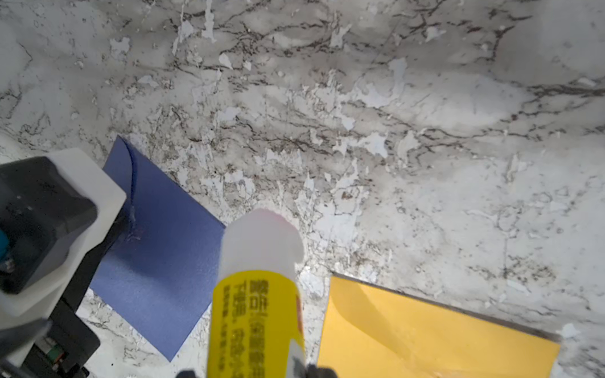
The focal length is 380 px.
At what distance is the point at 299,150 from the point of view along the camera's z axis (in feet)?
0.70

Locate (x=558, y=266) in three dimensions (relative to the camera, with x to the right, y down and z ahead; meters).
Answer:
(0.117, 0.033, 0.200)

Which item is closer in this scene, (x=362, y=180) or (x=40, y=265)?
(x=40, y=265)

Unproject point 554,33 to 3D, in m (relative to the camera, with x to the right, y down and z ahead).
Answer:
(0.105, -0.062, 0.179)

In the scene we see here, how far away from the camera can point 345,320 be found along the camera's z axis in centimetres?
22.8

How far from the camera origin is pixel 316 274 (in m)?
0.23

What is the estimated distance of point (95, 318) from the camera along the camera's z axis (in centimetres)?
27.7

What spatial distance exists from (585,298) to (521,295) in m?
0.03

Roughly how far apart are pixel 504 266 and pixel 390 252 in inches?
2.04

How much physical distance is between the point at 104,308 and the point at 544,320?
0.27 meters

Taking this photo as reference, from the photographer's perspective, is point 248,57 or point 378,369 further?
point 378,369

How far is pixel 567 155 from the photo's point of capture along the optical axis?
188 mm

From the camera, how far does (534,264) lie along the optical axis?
202 millimetres

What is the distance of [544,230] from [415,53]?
0.319 feet

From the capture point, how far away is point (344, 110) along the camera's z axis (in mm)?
203

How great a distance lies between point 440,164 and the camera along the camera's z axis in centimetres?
20.0
